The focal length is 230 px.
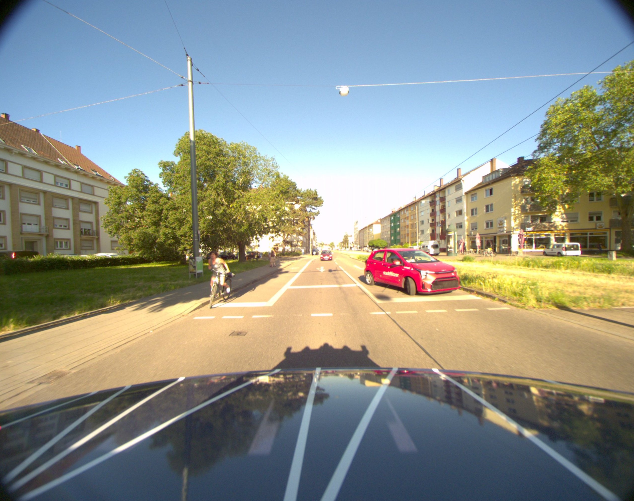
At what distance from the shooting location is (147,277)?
555 inches

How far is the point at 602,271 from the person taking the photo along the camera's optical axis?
10183 millimetres

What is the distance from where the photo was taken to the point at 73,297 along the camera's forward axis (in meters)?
8.16

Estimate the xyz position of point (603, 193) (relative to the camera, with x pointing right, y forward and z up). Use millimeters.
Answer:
(37421, 29418, 7347)

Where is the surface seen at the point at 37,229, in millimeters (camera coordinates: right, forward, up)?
(-38324, 31638, 2802)

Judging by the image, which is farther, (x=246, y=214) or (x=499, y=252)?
(x=499, y=252)

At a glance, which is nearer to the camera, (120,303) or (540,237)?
(120,303)

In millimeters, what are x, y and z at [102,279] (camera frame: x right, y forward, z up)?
(-12689, 13536, -1728)

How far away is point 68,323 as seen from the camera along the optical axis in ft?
17.2

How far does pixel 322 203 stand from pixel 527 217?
37.0m

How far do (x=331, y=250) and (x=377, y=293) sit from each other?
24.5 meters

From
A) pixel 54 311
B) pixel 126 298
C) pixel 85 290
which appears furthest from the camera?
pixel 85 290

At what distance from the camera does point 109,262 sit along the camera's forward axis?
78.8ft

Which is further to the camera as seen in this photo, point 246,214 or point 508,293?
point 246,214

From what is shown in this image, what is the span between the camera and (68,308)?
254 inches

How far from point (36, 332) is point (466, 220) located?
55.7 metres

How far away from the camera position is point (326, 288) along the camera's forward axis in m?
9.52

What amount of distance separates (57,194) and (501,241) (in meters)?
70.0

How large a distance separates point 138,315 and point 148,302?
1419 mm

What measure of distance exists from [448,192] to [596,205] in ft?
77.5

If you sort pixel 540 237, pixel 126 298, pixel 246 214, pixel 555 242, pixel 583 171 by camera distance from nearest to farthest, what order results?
pixel 126 298
pixel 246 214
pixel 583 171
pixel 555 242
pixel 540 237

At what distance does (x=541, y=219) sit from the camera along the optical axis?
121 feet

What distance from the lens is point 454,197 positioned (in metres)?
50.3
